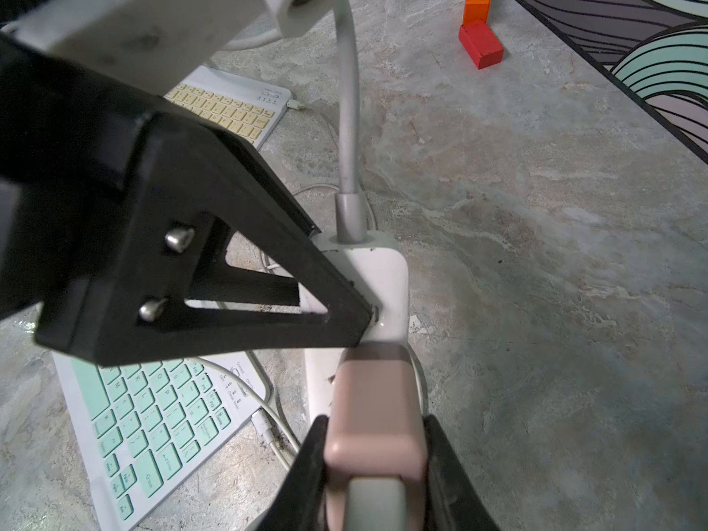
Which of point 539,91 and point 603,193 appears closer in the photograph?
point 603,193

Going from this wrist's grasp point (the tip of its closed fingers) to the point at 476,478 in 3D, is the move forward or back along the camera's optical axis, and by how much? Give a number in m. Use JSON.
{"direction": "forward", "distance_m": 0.114}

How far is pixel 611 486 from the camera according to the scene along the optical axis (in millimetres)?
192

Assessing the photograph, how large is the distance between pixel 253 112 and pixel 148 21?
0.336 meters

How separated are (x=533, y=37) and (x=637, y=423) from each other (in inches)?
15.37

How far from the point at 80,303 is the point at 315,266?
0.060m

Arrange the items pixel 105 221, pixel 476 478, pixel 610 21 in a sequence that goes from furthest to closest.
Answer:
1. pixel 610 21
2. pixel 476 478
3. pixel 105 221

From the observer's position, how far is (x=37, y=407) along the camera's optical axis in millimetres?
292

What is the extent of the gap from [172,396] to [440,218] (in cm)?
28.3

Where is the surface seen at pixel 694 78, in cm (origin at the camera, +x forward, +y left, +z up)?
(27.1, -33.5, 17.2)

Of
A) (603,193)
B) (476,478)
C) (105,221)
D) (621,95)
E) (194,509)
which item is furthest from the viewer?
(621,95)

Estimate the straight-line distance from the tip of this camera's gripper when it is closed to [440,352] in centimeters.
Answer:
16.1

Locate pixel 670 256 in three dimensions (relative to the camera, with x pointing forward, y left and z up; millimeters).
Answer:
(232, -262, 7)

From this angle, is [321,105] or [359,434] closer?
[359,434]

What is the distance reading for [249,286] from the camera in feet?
0.374

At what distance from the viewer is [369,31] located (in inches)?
15.55

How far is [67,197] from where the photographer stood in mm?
72

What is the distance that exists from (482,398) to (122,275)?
0.234m

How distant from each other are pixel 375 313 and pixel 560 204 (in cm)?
24.5

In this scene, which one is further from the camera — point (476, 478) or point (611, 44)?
point (611, 44)

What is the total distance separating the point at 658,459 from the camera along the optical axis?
0.192 metres

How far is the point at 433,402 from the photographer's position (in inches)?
9.07

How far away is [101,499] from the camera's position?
0.251 metres

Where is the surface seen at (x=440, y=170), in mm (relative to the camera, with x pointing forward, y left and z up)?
(300, -90, 91)

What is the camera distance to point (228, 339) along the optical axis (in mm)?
98

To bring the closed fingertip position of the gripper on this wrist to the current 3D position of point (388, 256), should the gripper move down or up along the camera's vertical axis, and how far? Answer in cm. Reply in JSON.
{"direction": "up", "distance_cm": 5.3}

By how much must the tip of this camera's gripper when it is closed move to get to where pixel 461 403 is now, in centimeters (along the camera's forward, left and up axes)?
(13.1, -7.8, -4.9)
